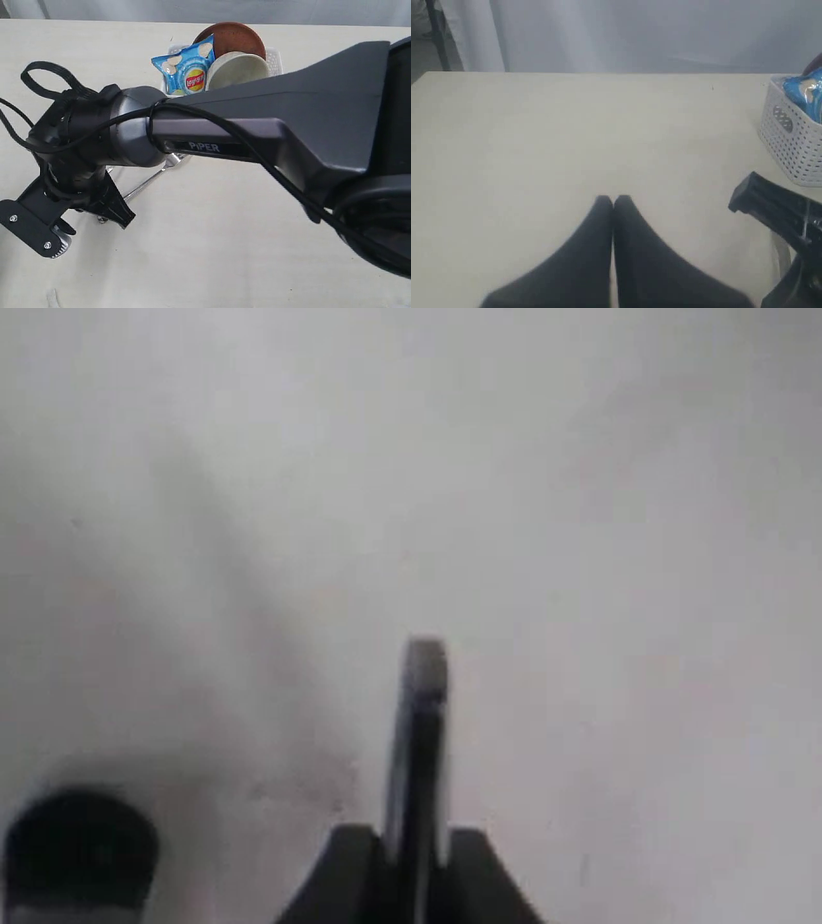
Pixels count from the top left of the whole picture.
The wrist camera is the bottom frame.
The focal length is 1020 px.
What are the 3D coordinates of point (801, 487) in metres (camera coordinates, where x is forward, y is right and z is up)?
(0.163, 0.061, 0.020)

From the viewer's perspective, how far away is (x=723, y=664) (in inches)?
6.61

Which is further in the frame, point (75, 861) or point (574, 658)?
point (574, 658)

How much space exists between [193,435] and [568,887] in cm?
9.7

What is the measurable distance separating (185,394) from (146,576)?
0.023m

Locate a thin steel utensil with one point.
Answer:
[423, 682]

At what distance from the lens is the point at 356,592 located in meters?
0.138

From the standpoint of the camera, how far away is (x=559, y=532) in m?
0.148

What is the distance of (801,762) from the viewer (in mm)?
182

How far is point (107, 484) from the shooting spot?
12.1 centimetres

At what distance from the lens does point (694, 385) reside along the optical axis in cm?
15.0

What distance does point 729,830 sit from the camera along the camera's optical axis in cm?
18.0

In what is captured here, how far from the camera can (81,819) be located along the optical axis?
0.130 m

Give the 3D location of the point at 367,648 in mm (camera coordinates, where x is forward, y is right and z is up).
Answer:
(141, -6, -4)

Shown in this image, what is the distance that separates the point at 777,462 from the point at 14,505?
11.1cm

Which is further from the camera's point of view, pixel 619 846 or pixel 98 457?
pixel 619 846

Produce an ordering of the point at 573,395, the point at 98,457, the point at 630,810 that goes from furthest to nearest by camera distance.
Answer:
1. the point at 630,810
2. the point at 573,395
3. the point at 98,457

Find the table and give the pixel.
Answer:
(714, 502)
